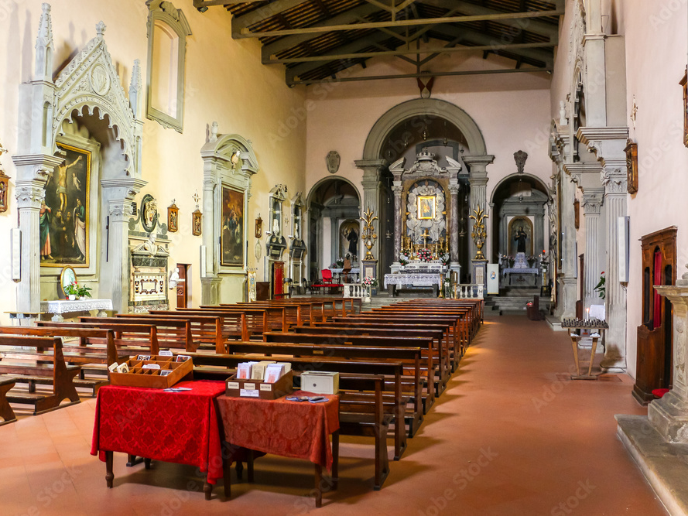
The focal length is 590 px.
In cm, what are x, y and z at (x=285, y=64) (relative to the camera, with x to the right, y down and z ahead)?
(-199, -666, 2038)

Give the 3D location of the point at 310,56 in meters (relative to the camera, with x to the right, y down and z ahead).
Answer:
(-1.08, -6.55, 19.23)

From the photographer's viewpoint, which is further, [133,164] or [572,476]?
[133,164]

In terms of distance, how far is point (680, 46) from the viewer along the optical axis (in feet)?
16.8

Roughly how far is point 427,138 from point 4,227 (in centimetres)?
1771

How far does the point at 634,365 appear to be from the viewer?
7011mm

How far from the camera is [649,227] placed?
20.9 ft

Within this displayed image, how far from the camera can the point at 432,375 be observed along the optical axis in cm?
580

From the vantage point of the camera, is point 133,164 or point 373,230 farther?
point 373,230

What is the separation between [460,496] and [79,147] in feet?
33.2

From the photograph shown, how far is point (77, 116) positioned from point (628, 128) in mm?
9260

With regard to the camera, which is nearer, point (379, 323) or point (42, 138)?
point (379, 323)

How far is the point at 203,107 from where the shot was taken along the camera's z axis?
14980mm

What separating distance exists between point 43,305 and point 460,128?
625 inches

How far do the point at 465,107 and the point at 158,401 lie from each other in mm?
19758

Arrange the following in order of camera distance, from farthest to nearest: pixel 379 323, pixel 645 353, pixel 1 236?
pixel 1 236, pixel 379 323, pixel 645 353

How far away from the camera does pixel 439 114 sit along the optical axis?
849 inches

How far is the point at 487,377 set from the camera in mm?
7209

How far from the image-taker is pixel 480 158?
20977mm

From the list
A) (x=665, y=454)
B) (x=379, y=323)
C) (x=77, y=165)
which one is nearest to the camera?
(x=665, y=454)

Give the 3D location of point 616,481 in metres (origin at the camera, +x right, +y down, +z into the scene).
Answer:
(1.71, 1.41, 3.68)

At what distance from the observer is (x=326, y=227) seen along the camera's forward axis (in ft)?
81.7

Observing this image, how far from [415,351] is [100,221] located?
8.80 metres
